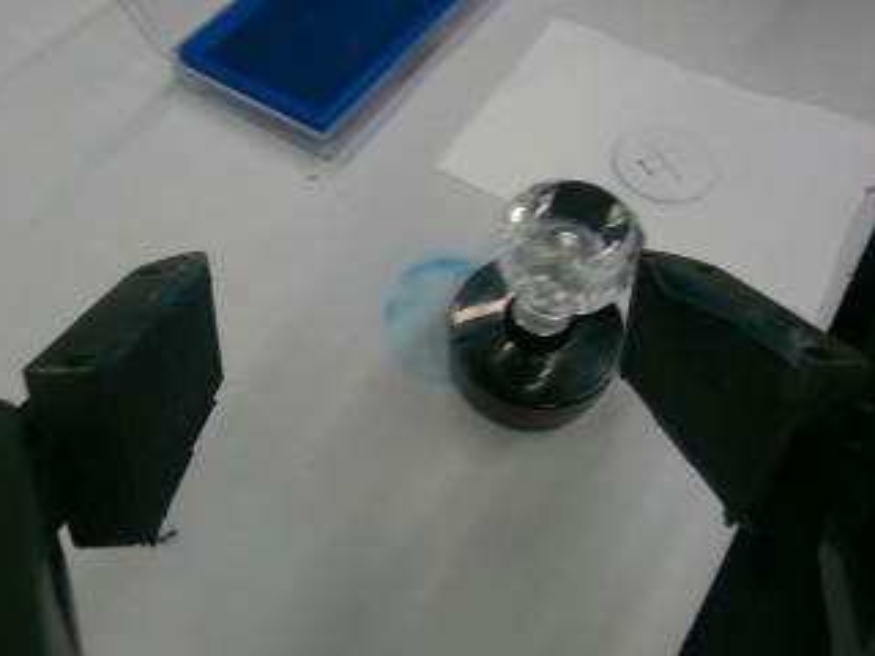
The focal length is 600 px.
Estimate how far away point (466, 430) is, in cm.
18.8
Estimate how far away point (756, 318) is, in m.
0.08
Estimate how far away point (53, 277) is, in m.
0.22
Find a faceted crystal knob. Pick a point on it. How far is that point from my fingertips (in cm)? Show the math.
Where the fingertips would meet: pixel (417, 303), depth ~ 10.8 cm
Faceted crystal knob: pixel (570, 236), depth ~ 13.5 cm
Forward = object depth - fingertip depth = 13.5 - 10.8 = 2.7 cm
Right of the fingertips ~ 3.6 cm
Down from the fingertips ~ -1.6 cm
Distance = sqrt(forward**2 + right**2 + down**2) = sqrt(2.7**2 + 3.6**2 + (-1.6)**2) = 4.8 cm
